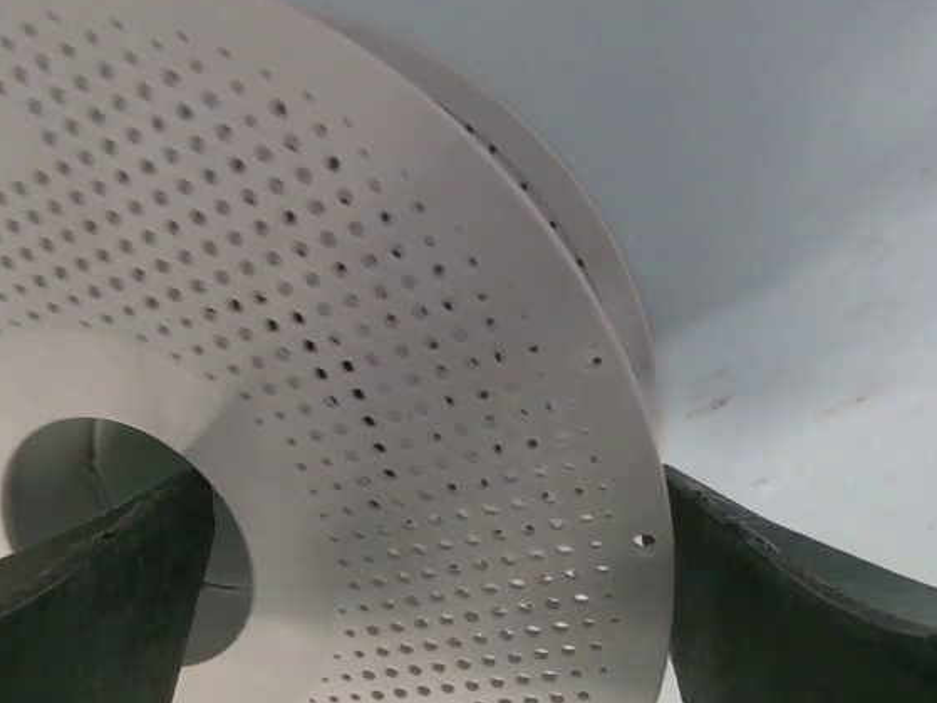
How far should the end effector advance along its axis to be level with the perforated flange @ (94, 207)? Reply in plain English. The perforated flange @ (94, 207): 1.1 centimetres.
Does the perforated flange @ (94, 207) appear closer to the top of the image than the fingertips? Yes.
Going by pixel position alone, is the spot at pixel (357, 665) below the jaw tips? Yes.
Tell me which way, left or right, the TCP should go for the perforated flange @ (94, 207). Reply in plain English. Going by the photo, left.
